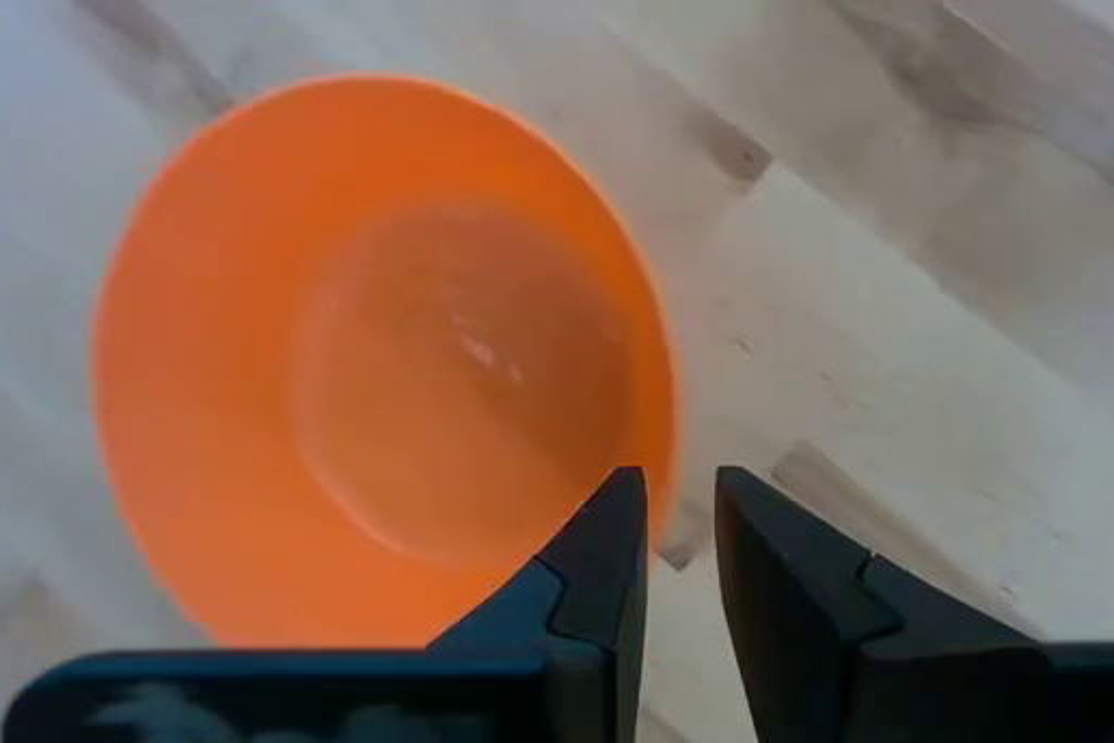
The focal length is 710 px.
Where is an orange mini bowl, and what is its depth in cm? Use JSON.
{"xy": [376, 368], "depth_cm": 17.1}
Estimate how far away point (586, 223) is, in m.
0.154
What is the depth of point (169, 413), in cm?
14.5
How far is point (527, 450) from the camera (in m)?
0.167
